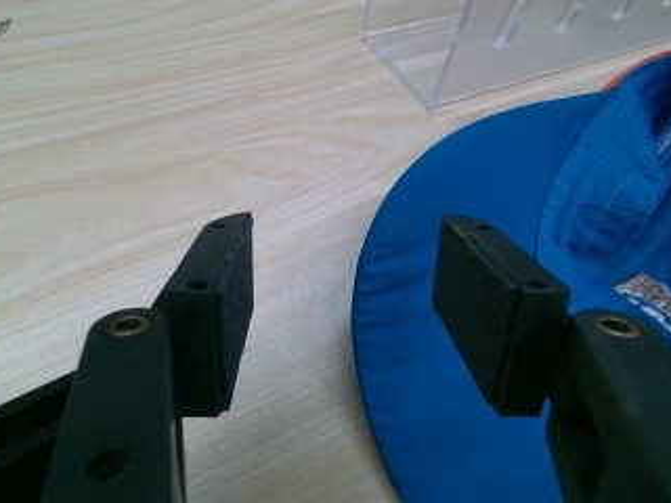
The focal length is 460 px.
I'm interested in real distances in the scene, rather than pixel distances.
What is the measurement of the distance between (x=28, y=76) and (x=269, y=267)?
15.4cm

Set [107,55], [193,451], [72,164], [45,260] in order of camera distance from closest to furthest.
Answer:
[193,451] → [45,260] → [72,164] → [107,55]

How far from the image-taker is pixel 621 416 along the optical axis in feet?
0.181

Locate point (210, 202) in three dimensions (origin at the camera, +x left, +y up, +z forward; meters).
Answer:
(0.049, 0.019, 0.178)

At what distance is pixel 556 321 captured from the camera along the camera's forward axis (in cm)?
7.7

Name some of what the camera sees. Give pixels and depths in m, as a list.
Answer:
- blue cap (552, 242): 0.166 m

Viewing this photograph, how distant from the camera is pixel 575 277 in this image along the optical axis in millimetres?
167

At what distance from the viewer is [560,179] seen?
0.536ft

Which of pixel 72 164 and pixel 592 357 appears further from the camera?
pixel 72 164

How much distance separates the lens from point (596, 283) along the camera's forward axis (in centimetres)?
16.9

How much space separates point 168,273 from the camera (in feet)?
0.518

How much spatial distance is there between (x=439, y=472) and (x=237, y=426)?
59 mm

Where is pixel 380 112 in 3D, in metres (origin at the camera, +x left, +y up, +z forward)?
(-0.021, 0.067, 0.220)

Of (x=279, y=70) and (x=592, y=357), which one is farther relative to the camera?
(x=279, y=70)

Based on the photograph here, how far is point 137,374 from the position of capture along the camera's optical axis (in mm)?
60

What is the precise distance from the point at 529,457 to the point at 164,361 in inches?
4.14

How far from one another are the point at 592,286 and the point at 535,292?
0.366 ft

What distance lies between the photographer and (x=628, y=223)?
0.160 metres
